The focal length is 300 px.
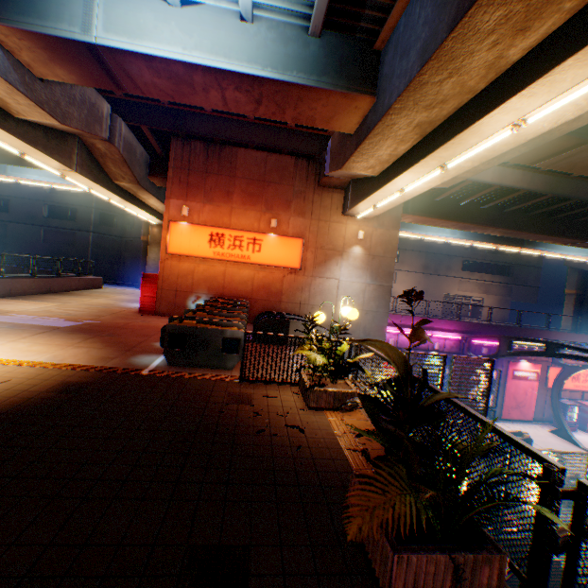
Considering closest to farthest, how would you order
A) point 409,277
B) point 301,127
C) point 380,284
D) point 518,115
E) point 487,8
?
point 487,8 < point 518,115 < point 301,127 < point 380,284 < point 409,277

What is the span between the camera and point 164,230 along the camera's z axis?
15.0m

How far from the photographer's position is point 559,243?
23533 mm

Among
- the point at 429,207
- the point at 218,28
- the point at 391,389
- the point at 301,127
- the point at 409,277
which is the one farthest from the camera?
the point at 409,277

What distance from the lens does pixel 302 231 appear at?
1583 cm

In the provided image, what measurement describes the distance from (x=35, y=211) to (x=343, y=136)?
41.6 m

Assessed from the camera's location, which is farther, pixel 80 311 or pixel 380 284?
pixel 380 284

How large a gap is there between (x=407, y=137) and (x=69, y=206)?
42109mm

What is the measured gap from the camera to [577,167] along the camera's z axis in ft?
35.6

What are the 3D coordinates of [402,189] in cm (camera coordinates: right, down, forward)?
(385, -373, 1077)

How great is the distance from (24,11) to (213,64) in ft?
14.5

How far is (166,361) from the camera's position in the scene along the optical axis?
801cm

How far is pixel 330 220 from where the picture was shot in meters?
16.0

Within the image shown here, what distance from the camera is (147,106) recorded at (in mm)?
14571

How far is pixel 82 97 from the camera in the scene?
35.9ft

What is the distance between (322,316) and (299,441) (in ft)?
10.2

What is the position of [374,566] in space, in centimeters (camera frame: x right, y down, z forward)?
(71, 241, 270)

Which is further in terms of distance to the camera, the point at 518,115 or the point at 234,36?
the point at 234,36

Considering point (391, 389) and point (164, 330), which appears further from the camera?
point (164, 330)

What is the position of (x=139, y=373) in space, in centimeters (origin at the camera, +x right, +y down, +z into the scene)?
(-354, 182, 691)

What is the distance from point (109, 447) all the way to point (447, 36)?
8.14 meters

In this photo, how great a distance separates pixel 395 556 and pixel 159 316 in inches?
573

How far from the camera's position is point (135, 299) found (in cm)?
2054
